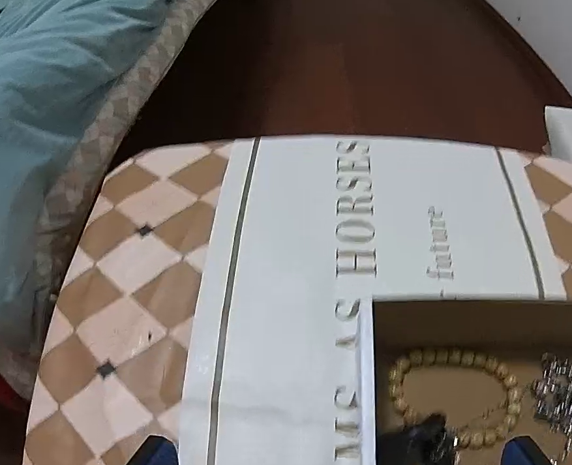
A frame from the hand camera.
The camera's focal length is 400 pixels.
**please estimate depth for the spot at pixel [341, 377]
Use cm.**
I'd estimate 23.0 cm.

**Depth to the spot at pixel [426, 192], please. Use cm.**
It's 31.5 cm away.

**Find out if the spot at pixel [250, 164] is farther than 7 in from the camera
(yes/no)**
yes

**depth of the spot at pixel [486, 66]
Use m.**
It's 1.306 m away.

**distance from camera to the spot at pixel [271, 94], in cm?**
I'd estimate 123.0 cm.

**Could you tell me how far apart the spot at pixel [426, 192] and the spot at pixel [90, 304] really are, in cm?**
They're about 28.2 cm apart.

